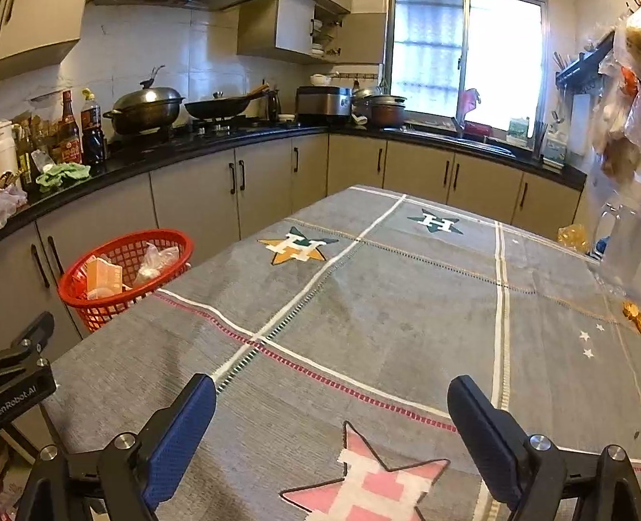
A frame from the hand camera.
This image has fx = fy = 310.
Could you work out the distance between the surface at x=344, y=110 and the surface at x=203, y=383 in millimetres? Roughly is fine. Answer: approximately 1853 millimeters
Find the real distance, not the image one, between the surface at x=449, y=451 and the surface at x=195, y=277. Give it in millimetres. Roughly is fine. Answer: approximately 303 millimeters
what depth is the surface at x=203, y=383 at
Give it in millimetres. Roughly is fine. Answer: approximately 100 millimeters
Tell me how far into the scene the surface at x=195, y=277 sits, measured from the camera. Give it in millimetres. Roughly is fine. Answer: approximately 328 millimeters
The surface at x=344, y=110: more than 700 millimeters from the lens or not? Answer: yes
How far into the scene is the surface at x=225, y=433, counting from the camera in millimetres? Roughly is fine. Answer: approximately 171 millimeters
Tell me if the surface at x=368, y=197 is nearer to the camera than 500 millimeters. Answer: no
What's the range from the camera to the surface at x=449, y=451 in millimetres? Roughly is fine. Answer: approximately 161 millimeters
